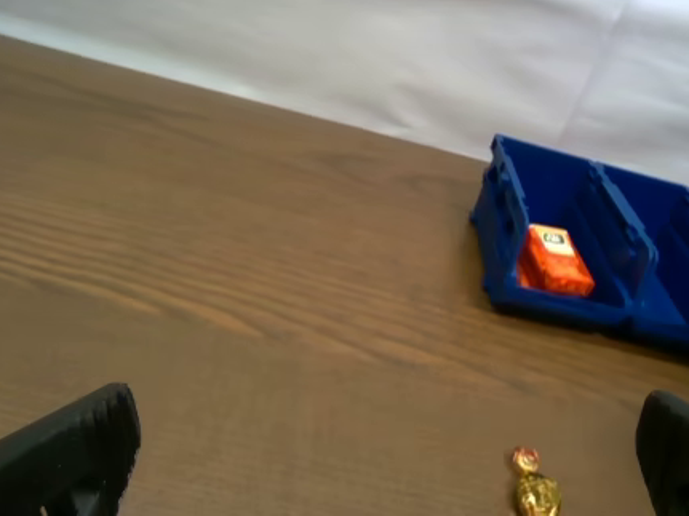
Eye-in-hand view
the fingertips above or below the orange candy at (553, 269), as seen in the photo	below
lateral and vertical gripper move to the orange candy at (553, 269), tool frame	right 114 millimetres, then down 124 millimetres
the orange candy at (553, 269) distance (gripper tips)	317 millimetres
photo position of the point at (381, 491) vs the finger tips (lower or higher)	lower
